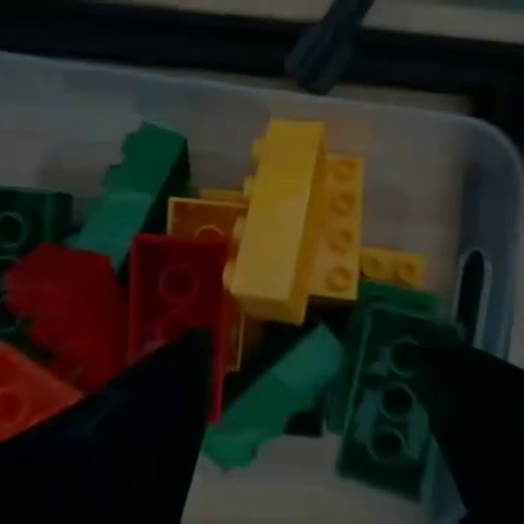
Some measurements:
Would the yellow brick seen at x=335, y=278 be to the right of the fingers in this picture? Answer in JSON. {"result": true}
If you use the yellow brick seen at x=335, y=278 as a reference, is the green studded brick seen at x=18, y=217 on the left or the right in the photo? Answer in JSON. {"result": "left"}
